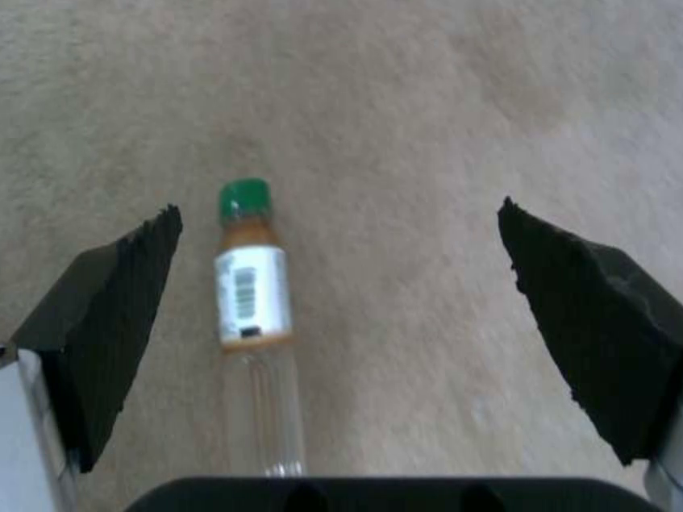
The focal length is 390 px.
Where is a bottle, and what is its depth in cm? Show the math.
Location: (265, 440)
Edges: (219, 332), (291, 325)
Span in the image = √((291 − 219)² + (332 − 325)²) = 72 px
Actual span ≈ 4.8 cm
Distance = focal length × actual span / span in the image = 390 × 4.8 / 72 = 26.0 cm
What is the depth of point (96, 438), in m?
0.078
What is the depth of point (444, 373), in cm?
32.6
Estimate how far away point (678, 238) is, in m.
0.394
